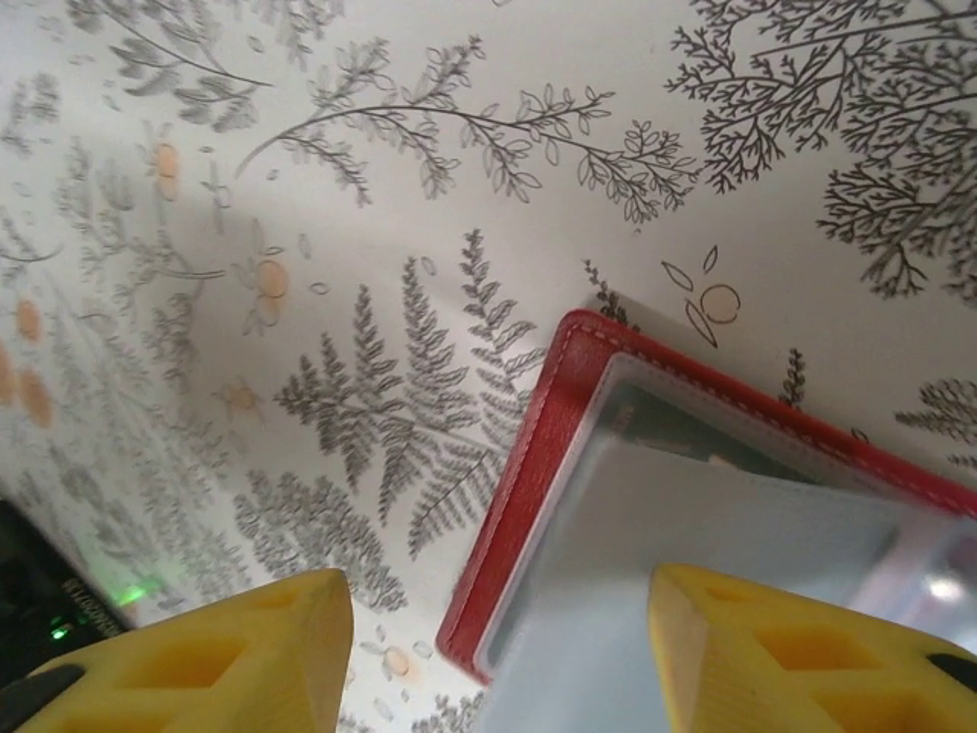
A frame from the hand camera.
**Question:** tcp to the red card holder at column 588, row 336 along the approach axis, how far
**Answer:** 5 centimetres

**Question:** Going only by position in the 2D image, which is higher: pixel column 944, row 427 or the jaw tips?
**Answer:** Pixel column 944, row 427

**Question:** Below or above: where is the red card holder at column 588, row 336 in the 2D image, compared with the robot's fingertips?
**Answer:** Above

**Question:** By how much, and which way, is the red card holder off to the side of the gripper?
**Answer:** Right 2 centimetres

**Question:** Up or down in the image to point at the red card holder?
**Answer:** Up

